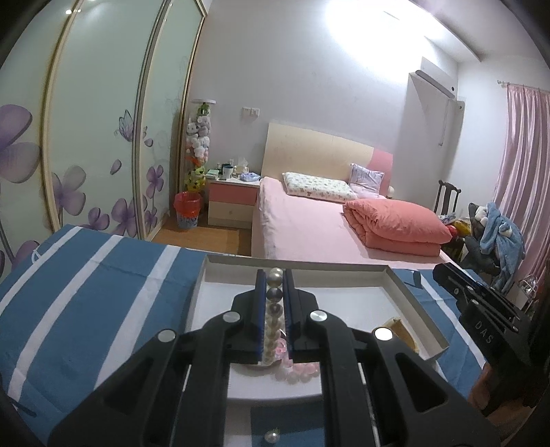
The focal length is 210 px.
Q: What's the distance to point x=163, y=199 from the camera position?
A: Estimated at 1769 mm.
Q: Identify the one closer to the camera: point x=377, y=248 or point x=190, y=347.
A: Point x=190, y=347, I think.
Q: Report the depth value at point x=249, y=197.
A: That's 1863 mm.
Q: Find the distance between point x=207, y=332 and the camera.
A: The depth is 68 mm.
